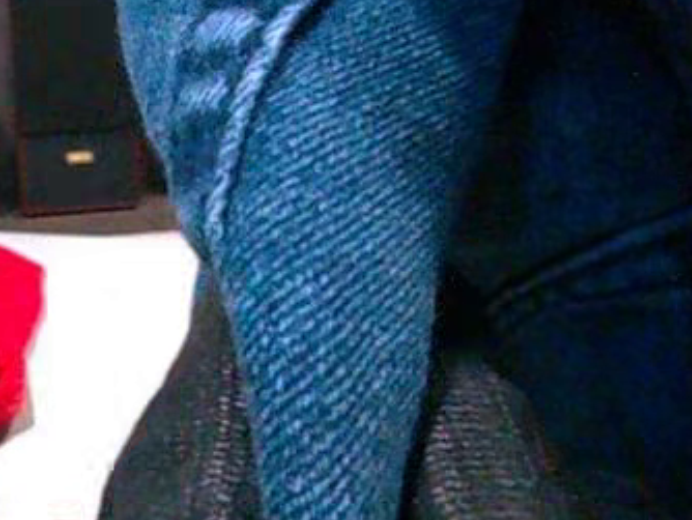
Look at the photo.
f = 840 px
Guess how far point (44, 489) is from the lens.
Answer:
357 millimetres
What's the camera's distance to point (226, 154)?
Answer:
64 millimetres
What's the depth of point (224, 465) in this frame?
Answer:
62 millimetres
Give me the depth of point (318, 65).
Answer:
66 millimetres
